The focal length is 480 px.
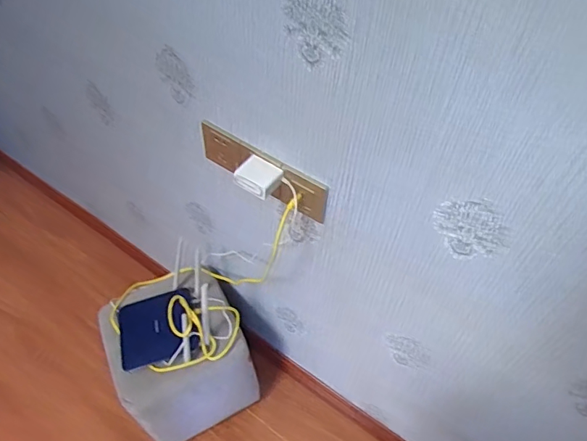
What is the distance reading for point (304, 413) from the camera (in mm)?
1372

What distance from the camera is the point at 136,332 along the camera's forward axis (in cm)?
108.7

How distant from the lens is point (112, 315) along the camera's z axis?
1.14 m

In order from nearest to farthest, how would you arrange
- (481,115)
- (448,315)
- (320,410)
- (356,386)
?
(481,115)
(448,315)
(356,386)
(320,410)

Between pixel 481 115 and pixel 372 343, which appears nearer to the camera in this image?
pixel 481 115

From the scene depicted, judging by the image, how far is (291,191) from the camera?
800mm

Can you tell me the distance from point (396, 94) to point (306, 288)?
0.57 m

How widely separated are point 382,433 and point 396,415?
0.16 meters

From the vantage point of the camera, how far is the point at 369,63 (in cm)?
57.1

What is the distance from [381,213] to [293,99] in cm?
21.3

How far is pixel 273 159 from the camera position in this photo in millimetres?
802

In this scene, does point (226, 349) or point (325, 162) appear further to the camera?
point (226, 349)

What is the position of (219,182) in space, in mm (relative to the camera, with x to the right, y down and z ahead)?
(-157, -81, 1030)

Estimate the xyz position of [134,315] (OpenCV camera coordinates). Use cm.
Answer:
(-36.7, 22.0, 110.9)

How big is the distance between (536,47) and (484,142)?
12.1cm

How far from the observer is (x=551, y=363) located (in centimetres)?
72.9

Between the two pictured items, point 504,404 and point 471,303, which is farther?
point 504,404

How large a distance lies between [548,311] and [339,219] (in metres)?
0.33

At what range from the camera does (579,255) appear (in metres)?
0.56

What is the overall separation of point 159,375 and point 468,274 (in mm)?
688

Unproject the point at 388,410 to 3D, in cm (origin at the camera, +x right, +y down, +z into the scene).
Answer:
(23.8, 47.5, 120.1)

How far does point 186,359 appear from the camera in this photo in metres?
1.03

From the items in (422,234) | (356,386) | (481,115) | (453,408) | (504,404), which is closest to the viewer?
(481,115)
